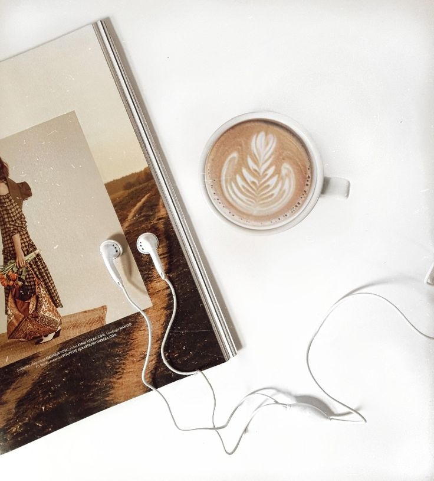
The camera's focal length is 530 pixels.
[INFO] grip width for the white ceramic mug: 88 millimetres.
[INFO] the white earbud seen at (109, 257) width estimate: 14 millimetres.
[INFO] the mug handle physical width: 20 millimetres.
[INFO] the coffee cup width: 93 millimetres.
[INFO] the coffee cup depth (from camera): 406 millimetres.
